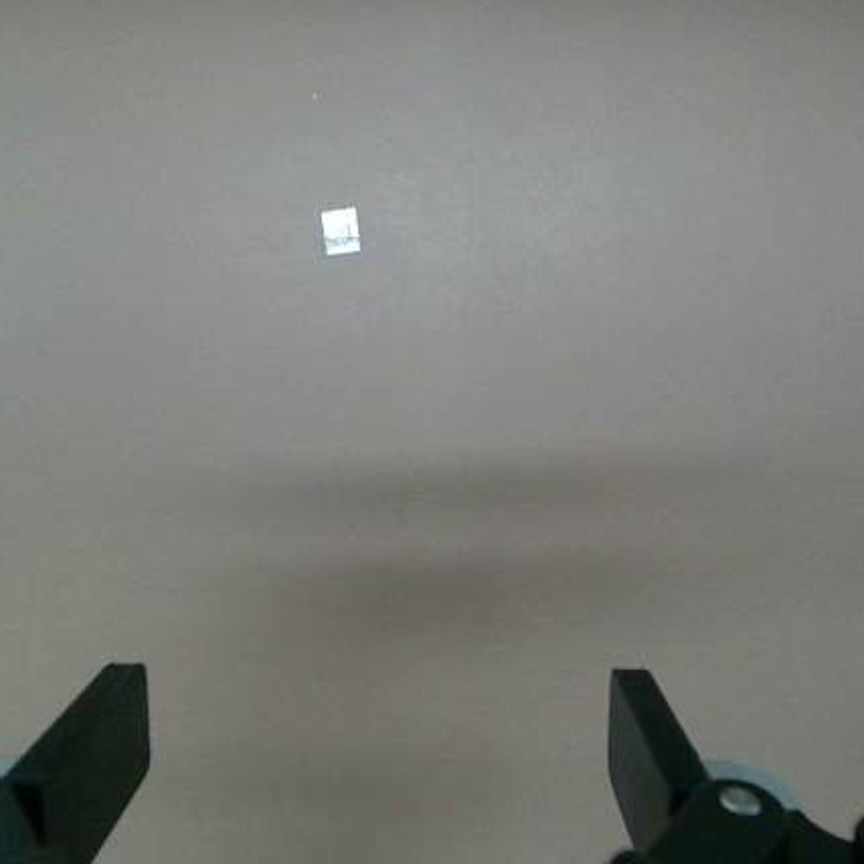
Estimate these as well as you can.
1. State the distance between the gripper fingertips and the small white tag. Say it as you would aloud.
Sixteen inches
